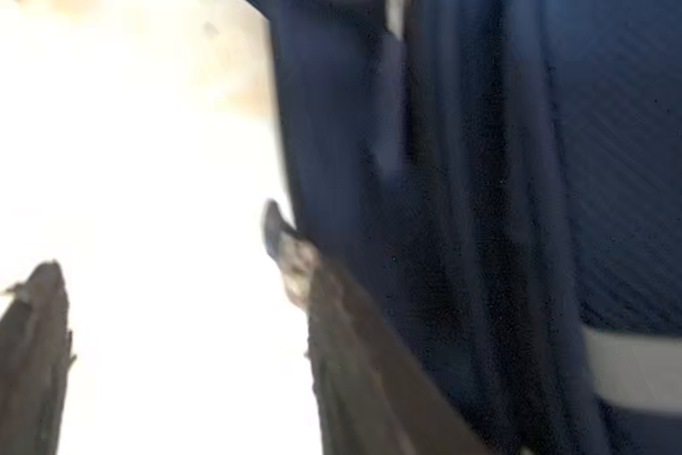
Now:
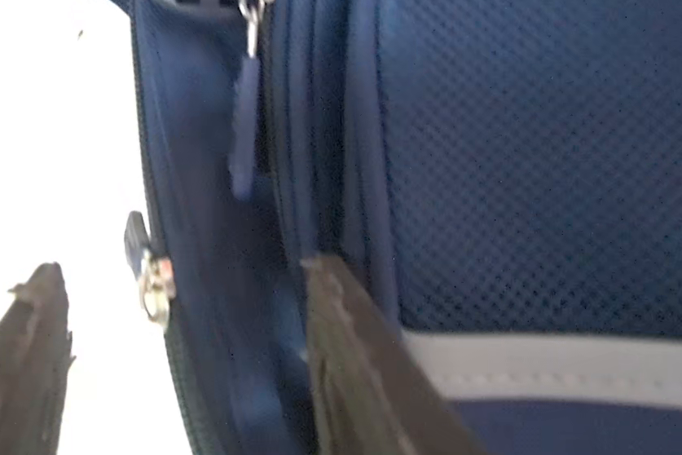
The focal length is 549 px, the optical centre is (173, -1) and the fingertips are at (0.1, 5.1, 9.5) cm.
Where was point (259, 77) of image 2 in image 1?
[405, 57]
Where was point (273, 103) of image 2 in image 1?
[421, 84]
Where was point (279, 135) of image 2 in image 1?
[428, 117]
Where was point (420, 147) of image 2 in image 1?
[601, 130]
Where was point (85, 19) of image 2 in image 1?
[218, 15]
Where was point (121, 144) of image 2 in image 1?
[253, 134]
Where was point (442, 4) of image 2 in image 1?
out of view
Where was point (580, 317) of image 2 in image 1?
out of view
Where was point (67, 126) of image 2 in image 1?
[202, 115]
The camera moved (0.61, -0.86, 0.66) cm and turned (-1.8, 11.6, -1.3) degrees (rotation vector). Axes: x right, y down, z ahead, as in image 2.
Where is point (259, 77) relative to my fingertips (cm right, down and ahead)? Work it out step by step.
In image 1: (405, 57)
Lens distortion: small
With the camera's turn undone = (405, 57) rotated by (1.8, -11.6, 1.3) degrees = (281, 40)
Shift in y = 40 - 77 = -37 px
Pixels from centre = 40 - (-1) = 41 px
Depth = (focal length * move down - pixels from centre * move ahead) / shift = (549 * (-0.86) - 41 * 0.66) / (-37) = (-472.14 - 27.06) / (-37) = -499.2 / (-37) = 13.5 cm
Right of the camera = (x - centre x) * depth / focal length = (259 - 173) * 13.5 / 549 = 2.1 cm
Down from the camera = (y - centre y) * depth / focal length = (77 - (-1)) * 13.5 / 549 = 1.9 cm
Offset = (right, down, depth) - fingertips = (2.1, 1.9, 13.5) - (0.1, 5.1, 9.5) = (2.0, -3.2, 4.0) cm
Between the fingers? no
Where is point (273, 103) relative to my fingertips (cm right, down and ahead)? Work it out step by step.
In image 1: (421, 84)
Lens distortion: small
With the camera's turn undone = (421, 84) rotated by (1.8, -11.6, 1.3) degrees = (294, 65)
Shift in y = 65 - 103 = -38 px
Pixels from centre = 65 - (-1) = 66 px
Depth = (focal length * move down - pixels from centre * move ahead) / shift = (549 * (-0.86) - 66 * 0.66) / (-38) = (-472.14 - 43.56) / (-38) = -515.7 / (-38) = 13.6 cm
Right of the camera ≈ 2.5 cm
Down from the camera ≈ 2.4 cm
Offset = (right, down, depth) - fingertips = (2.5, 2.4, 13.6) - (0.1, 5.1, 9.5) = (2.4, -2.7, 4.1) cm
Between the fingers? no
